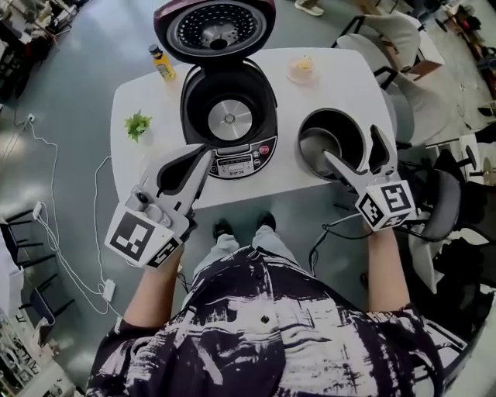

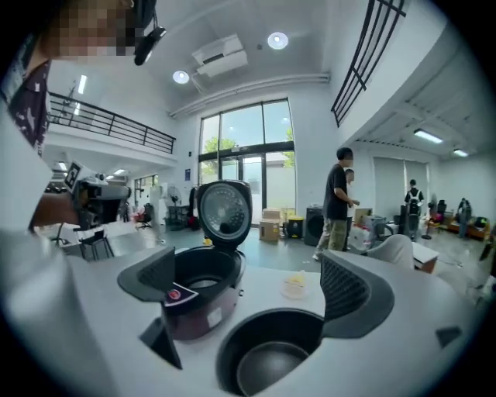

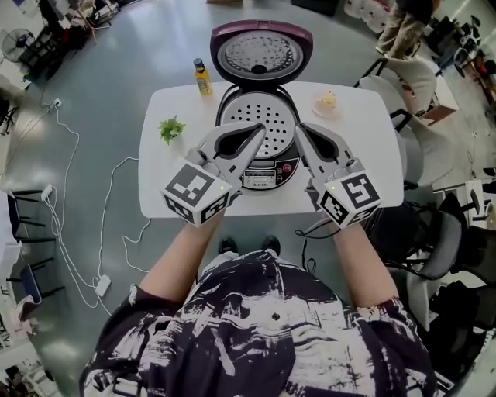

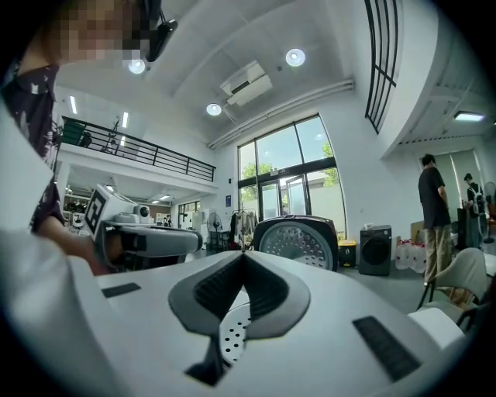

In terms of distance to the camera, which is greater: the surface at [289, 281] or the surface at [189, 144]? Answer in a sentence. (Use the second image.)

Of the surface at [289, 281] and the surface at [189, 144], the camera is farther from the surface at [189, 144].

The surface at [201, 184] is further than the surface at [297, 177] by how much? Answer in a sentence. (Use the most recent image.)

Depth-wise, the surface at [201, 184] exceeds the surface at [297, 177] by 1.08 m.

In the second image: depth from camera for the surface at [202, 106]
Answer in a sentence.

Looking through the camera, the surface at [202, 106] is about 3.82 m away.

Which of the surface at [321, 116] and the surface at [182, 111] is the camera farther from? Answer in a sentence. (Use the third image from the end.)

Of the surface at [321, 116] and the surface at [182, 111], the one with the larger depth is the surface at [182, 111].

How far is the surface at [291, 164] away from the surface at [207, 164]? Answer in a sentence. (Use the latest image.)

The distance from the surface at [291, 164] to the surface at [207, 164] is 3.63 m.

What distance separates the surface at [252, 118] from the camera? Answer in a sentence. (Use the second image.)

The surface at [252, 118] has a depth from the camera of 3.74 m.

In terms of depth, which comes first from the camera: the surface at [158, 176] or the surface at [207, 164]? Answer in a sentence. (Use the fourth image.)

Of the surface at [207, 164] and the surface at [158, 176], the one nearer the lens is the surface at [158, 176].

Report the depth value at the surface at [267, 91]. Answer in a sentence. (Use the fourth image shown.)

The range from the camera to the surface at [267, 91] is 3.47 m.

